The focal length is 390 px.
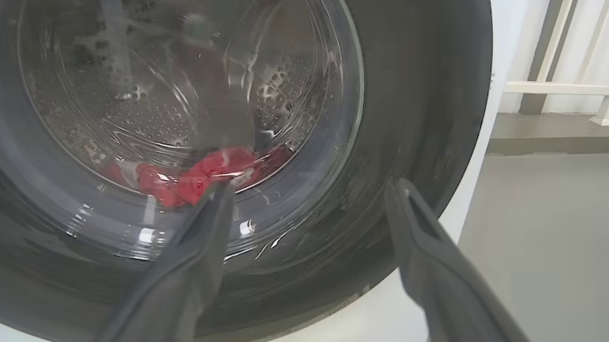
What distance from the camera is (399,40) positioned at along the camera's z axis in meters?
0.283

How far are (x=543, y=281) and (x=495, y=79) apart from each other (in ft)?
2.089

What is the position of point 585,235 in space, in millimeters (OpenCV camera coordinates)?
(696, 162, 939)

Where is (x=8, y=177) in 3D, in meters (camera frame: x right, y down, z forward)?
(-0.244, 0.006, 0.314)

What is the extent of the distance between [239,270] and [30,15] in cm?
28.3

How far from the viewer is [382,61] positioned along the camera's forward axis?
29.4 cm

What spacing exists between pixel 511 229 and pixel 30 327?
96.7cm

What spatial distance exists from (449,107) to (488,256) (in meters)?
0.677

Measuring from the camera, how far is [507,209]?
3.368ft

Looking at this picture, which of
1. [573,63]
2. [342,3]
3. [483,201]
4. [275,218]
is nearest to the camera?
[342,3]

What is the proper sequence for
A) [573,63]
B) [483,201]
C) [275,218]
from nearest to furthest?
[275,218] < [483,201] < [573,63]

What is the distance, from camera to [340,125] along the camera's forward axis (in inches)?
13.93

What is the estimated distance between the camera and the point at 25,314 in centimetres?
32.8

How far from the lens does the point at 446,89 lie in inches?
11.78

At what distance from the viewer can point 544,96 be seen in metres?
1.579

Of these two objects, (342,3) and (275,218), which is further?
(275,218)

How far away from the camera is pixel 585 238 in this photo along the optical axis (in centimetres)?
92.9

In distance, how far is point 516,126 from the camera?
56.79 inches

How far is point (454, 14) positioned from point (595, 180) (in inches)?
47.62

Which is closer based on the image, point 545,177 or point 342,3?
point 342,3

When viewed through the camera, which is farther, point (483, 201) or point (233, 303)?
point (483, 201)

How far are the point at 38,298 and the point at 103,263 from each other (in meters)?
0.054

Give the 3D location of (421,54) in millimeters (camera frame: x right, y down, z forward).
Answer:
(91, -90, 287)
